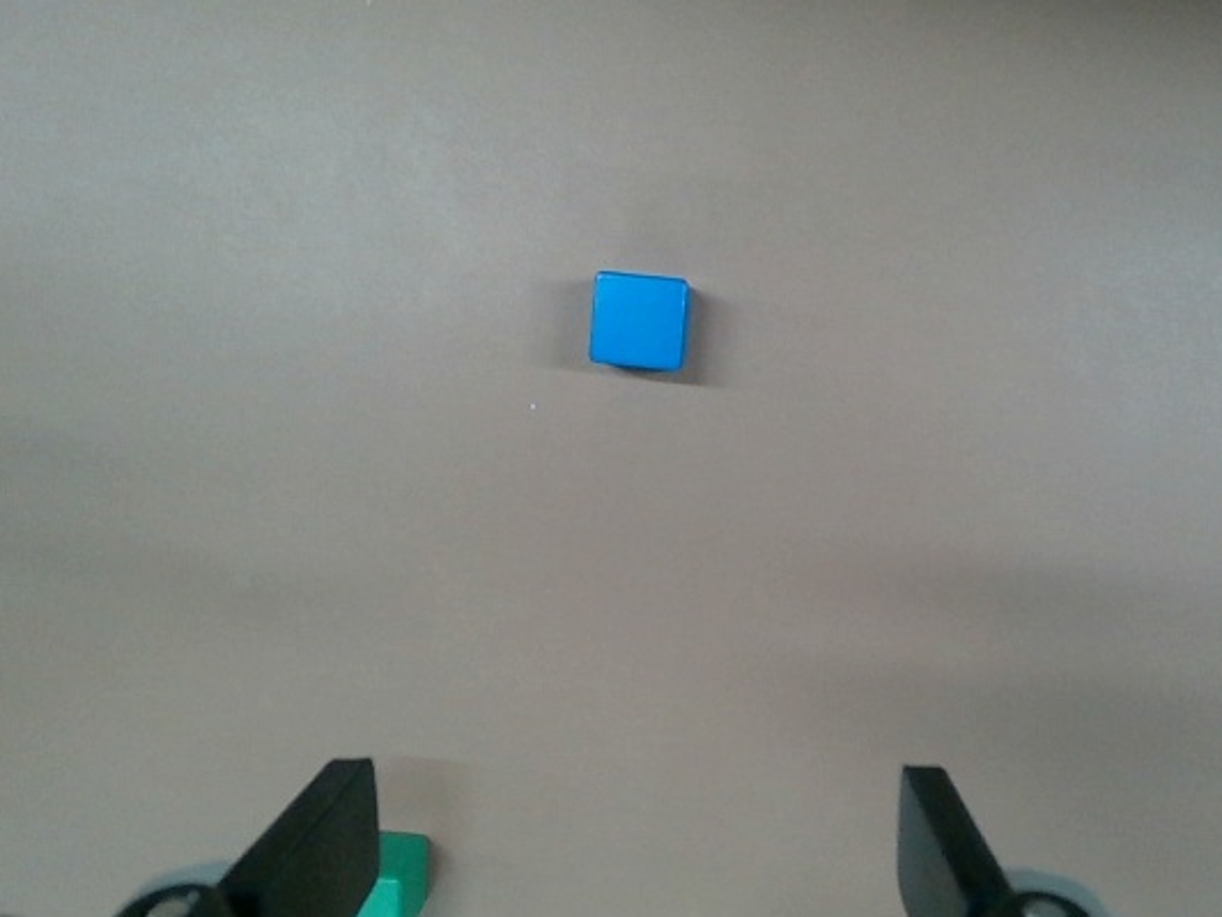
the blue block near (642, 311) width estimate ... 4.9 centimeters.
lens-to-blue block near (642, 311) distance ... 47.9 centimeters.
